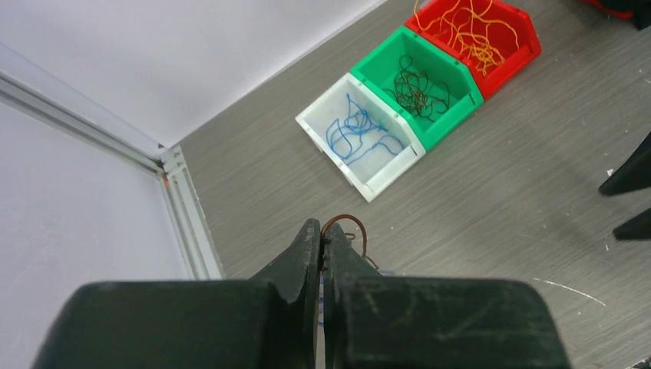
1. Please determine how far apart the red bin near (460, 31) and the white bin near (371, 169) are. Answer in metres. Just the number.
0.281
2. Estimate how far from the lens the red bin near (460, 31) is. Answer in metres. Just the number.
0.563
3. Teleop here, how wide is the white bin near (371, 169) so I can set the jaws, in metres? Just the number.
0.120
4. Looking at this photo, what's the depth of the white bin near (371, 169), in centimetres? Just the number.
56.4
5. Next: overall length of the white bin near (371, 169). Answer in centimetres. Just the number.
18.5
